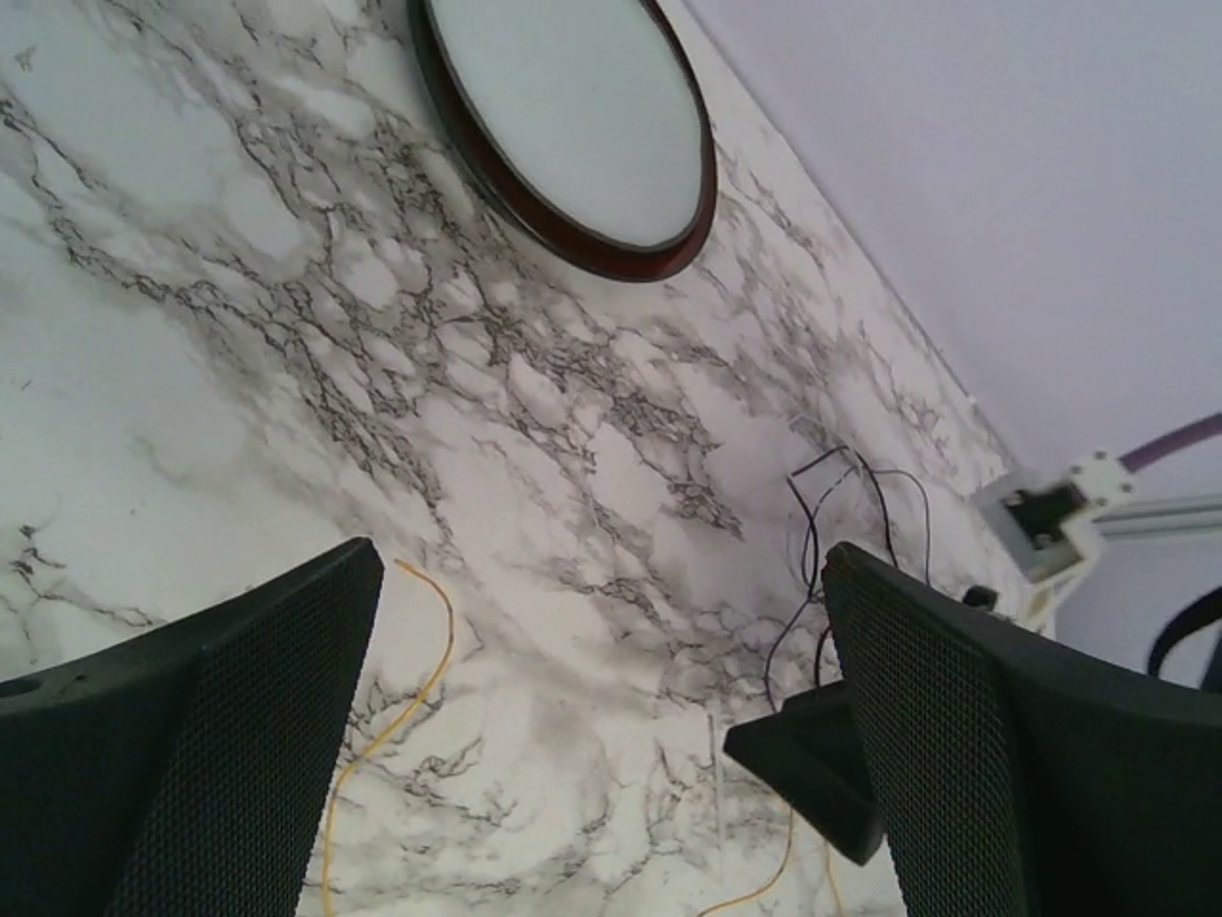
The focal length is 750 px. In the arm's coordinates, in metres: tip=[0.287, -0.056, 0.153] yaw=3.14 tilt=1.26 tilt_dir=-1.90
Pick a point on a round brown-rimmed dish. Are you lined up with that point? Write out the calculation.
Round brown-rimmed dish: at (596, 253)
Spot straight below the gripper: (284, 592)
Offset right in the picture ≈ 0.119 m
Offset up in the picture ≈ 0.163 m
Picture right, in the arm's axes = (cos(yaw), sin(yaw)) = (cos(3.14), sin(3.14)) = (-1.000, 0.002)
Picture up, in the arm's axes = (-sin(yaw), cos(yaw)) = (-0.002, -1.000)
Move = offset right × picture right + offset up × picture up = 0.119 × (-1.000, 0.002) + 0.163 × (-0.002, -1.000) = (-0.119, -0.163) m
Goal = tip + move = (0.287, -0.056) + (-0.119, -0.163) = (0.168, -0.219) m
Distance to move = √((-0.119)² + (-0.163)²) = 0.202 m
Lined up (within 0.02 m)? 0.202 ≥ 0.02, so no
